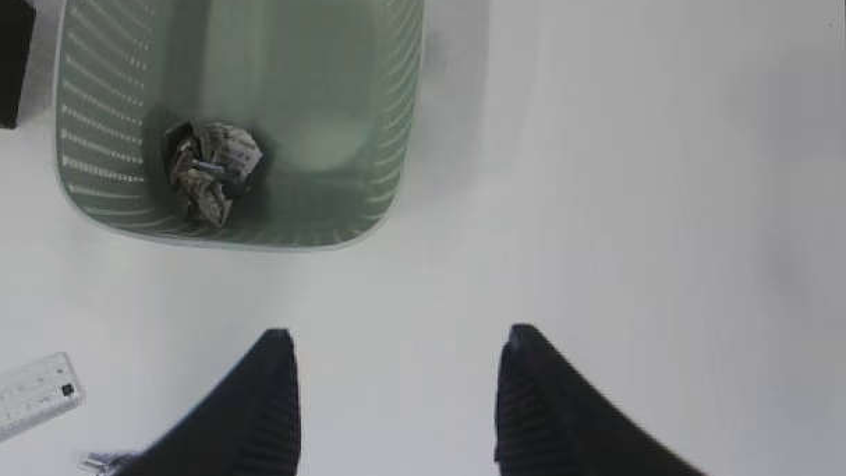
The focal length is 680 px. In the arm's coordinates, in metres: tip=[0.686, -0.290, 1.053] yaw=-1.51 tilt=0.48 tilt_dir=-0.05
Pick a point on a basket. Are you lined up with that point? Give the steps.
Basket: pixel (400, 62)
Where the gripper would land: (360, 271)
Gap right in the image ≈ 0.022 m
Gap up in the image ≈ 0.113 m
Image right, in the arm's axes = (cos(yaw), sin(yaw)) = (cos(-1.51), sin(-1.51)) = (0.061, -0.998)
Image up, in the arm's axes = (-sin(yaw), cos(yaw)) = (0.998, 0.061)
Move = gap right × image right + gap up × image up = 0.022 × (0.061, -0.998) + 0.113 × (0.998, 0.061) = (0.114, -0.015) m
Target = tip + move = (0.686, -0.290) + (0.114, -0.015) = (0.800, -0.305) m
Distance to move = √(0.114² + (-0.015)²) = 0.115 m
Lined up (within 0.02 m)? 0.115 ≥ 0.02, so no
